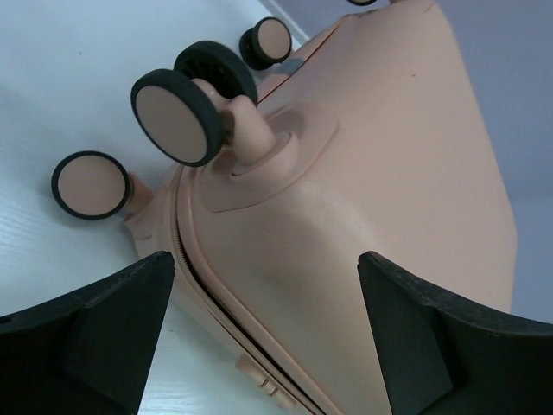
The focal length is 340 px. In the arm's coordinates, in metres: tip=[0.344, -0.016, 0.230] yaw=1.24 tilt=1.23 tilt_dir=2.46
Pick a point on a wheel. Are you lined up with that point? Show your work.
Wheel: pixel (175, 114)
Spot straight below the gripper: (104, 264)
Error right in the picture ≈ -0.025 m (as if seen from straight overhead; perspective puts the point's pixel right of the landing spot)
Error up in the picture ≈ 0.073 m
Picture right, in the arm's axes = (cos(yaw), sin(yaw)) = (cos(1.24), sin(1.24)) = (0.325, 0.946)
Picture up, in the arm's axes = (-sin(yaw), cos(yaw)) = (-0.946, 0.325)
Move = error right × picture right + error up × picture up = -0.025 × (0.325, 0.946) + 0.073 × (-0.946, 0.325) = (-0.077, 0.000) m
Target = tip + move = (0.344, -0.016) + (-0.077, 0.000) = (0.267, -0.016) m
Length of the move = √((-0.077)² + 0.000²) = 0.077 m
Lined up (within 0.02 m)? 0.077 ≥ 0.02, so no
